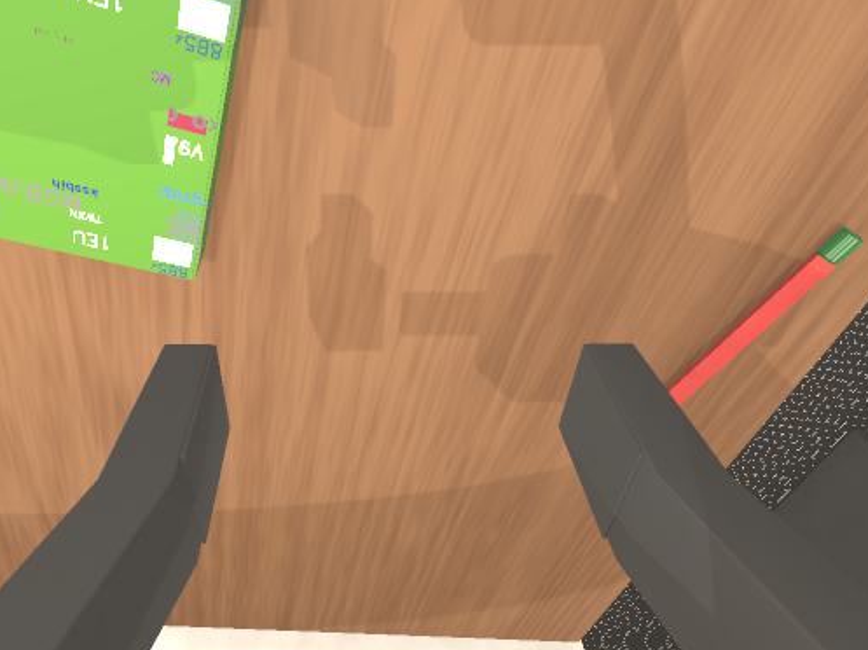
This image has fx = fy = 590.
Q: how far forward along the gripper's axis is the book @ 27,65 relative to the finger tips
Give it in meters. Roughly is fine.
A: around 0.09 m
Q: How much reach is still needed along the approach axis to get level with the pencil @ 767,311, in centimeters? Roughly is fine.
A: around 11 cm
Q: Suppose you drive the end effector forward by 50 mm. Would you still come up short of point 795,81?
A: yes
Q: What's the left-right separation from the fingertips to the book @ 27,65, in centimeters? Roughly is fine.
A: 10 cm left
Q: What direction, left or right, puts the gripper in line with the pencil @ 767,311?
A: right
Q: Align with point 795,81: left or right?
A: right
